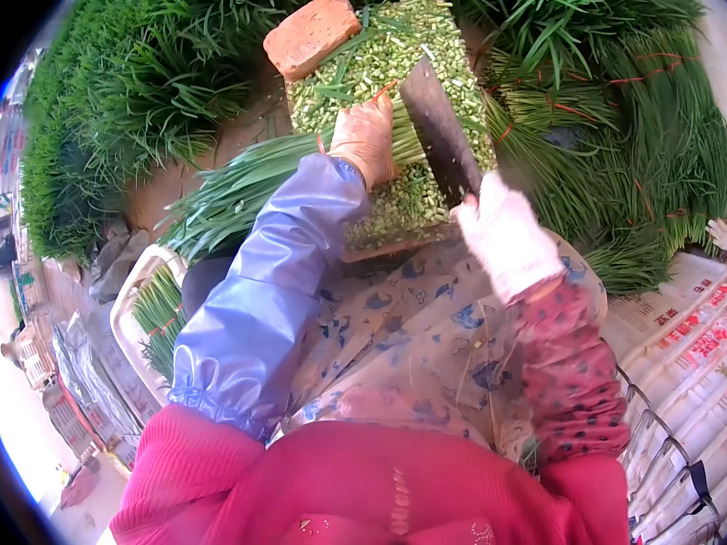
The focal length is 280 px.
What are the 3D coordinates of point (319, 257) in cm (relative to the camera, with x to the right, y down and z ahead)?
(-4.4, -1.5, 27.6)

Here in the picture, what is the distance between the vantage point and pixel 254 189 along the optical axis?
360 mm

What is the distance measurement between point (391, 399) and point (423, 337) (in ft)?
0.352

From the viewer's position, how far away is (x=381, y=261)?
2.428 feet

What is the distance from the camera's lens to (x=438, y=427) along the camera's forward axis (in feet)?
0.948

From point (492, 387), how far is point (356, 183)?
0.306m

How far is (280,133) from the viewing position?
0.691 meters

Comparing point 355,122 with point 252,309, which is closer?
point 252,309

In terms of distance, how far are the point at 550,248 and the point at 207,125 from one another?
92.7 centimetres

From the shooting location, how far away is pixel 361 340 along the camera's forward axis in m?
0.454

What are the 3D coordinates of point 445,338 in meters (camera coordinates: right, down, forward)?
(0.112, 0.093, 0.366)

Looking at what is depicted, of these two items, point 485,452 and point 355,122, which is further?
point 355,122

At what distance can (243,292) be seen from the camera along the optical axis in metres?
0.228

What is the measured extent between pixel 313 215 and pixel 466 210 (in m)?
0.154

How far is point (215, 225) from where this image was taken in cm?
37.4

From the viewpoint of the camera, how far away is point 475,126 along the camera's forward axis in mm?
355

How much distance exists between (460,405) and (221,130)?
924 millimetres

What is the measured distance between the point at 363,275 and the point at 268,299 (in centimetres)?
47.9

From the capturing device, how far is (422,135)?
340mm

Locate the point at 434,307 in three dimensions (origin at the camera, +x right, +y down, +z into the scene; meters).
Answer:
(0.103, 0.052, 0.395)
